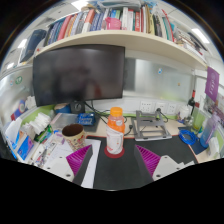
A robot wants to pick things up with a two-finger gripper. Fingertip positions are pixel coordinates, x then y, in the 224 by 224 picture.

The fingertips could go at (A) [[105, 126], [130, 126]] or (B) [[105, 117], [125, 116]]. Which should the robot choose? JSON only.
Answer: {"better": "B", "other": "misses"}

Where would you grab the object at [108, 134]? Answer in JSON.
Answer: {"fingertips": [[105, 118], [126, 119]]}

